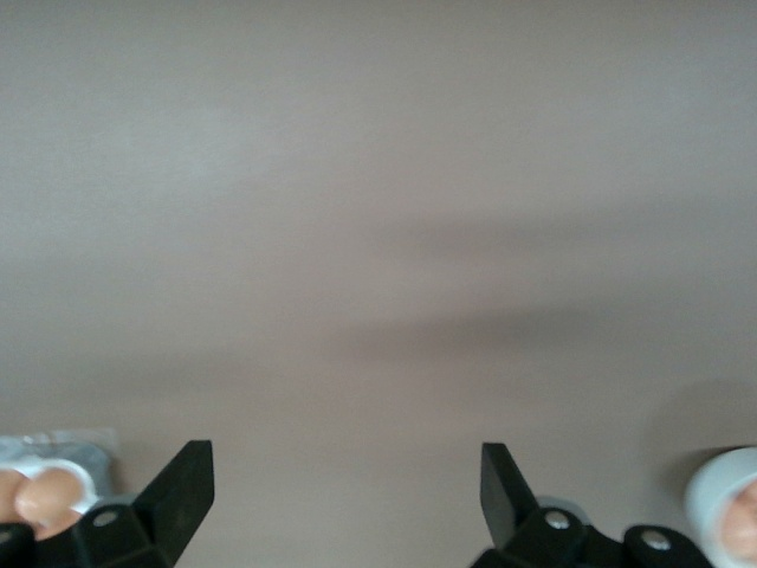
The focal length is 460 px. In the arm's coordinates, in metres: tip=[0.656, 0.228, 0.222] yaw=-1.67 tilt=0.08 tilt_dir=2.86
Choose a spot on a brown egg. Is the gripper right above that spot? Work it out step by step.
Brown egg: pixel (45, 496)
Going straight down, the gripper lands at: (369, 305)
Error right in the picture ≈ -0.263 m
Error up in the picture ≈ -0.145 m
Picture right, in the arm's axes = (cos(yaw), sin(yaw)) = (cos(-1.67), sin(-1.67)) = (-0.099, -0.995)
Picture up, in the arm's axes = (-sin(yaw), cos(yaw)) = (0.995, -0.099)
Move = error right × picture right + error up × picture up = -0.263 × (-0.099, -0.995) + (-0.145) × (0.995, -0.099) = (-0.118, 0.276) m
New position = tip + move = (0.656, 0.228) + (-0.118, 0.276) = (0.538, 0.504) m
Distance to move = √((-0.118)² + 0.276²) = 0.300 m
Lined up (within 0.02 m)? 0.300 ≥ 0.02, so no
